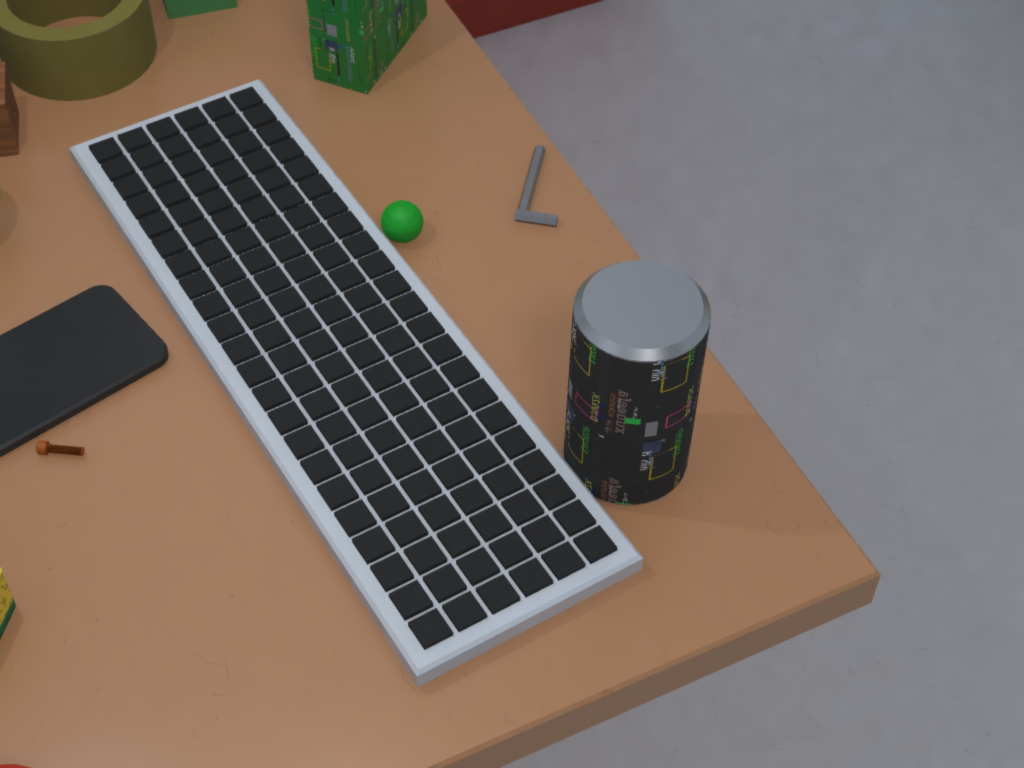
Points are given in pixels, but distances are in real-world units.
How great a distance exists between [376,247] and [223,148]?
129 millimetres

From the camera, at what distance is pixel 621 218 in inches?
85.03

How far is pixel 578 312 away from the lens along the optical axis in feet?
2.543

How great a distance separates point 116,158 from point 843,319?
1246mm

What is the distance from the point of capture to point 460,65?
1.082m

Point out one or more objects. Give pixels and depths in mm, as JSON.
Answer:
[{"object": "hex key", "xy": [529, 192], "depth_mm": 993}, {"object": "ball", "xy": [402, 221], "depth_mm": 954}]

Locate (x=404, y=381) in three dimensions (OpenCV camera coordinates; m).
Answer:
(-0.058, -0.001, 0.884)

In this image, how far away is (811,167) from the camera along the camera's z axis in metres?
2.231

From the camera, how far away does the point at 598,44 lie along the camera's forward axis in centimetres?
239.7

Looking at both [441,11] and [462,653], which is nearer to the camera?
[462,653]

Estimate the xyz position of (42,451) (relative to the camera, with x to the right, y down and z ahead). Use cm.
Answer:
(-24.8, 3.6, 86.0)

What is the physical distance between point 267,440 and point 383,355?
0.269ft

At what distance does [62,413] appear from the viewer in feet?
2.870

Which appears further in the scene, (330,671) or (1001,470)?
(1001,470)

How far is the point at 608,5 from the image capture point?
2459 millimetres

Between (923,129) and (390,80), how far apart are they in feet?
4.564

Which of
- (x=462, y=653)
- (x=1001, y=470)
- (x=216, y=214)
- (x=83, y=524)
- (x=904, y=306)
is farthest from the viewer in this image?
(x=904, y=306)

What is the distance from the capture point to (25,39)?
1.018m
